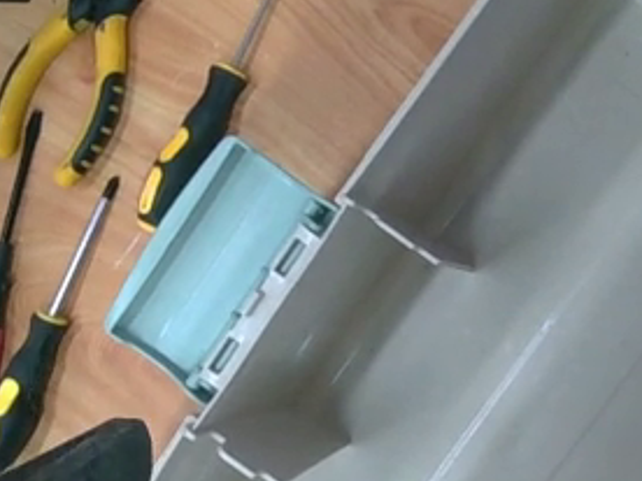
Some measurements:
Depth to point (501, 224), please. about 16.1 inches
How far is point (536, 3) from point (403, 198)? about 3.5 inches
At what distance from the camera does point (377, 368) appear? about 16.6 inches
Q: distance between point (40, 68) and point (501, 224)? about 9.2 inches
